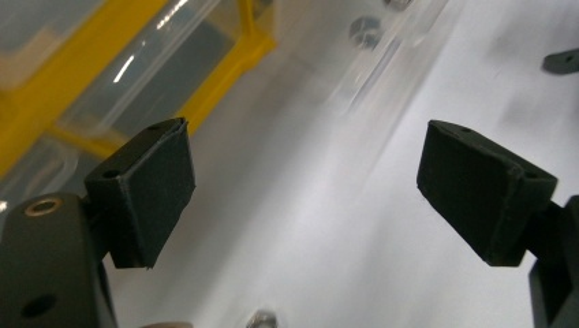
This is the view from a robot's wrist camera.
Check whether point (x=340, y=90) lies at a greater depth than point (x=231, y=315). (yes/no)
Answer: Yes.
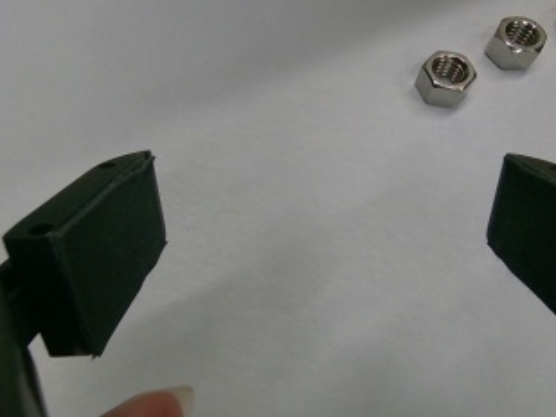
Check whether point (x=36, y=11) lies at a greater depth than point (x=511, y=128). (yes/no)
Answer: Yes.
